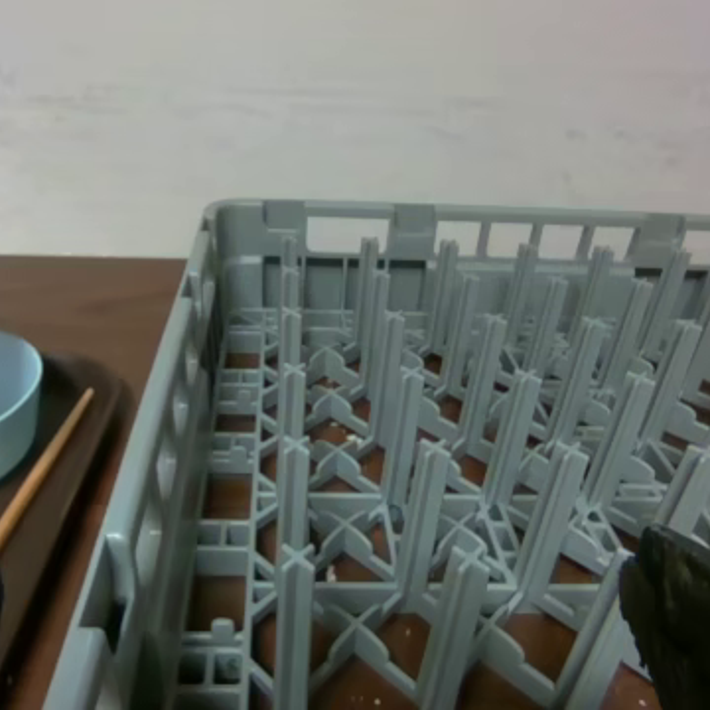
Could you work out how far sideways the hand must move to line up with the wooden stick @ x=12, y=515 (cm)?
Left by 13.9 cm.

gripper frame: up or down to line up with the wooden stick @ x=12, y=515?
Down.

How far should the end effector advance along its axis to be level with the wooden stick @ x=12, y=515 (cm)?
17.1 cm.

